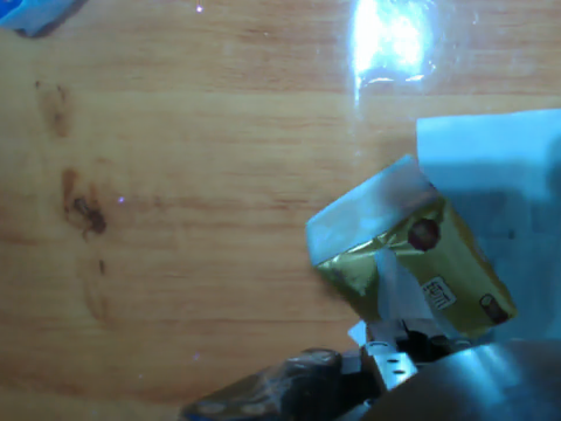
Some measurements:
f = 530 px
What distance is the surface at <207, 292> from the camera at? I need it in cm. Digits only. 44.5
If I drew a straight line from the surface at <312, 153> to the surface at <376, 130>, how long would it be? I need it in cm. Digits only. 5.1
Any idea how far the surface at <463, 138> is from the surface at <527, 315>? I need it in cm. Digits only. 13.8
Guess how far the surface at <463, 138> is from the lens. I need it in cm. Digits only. 37.4
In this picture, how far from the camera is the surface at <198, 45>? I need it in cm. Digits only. 40.3
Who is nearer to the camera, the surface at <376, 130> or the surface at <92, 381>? surface at <376, 130>
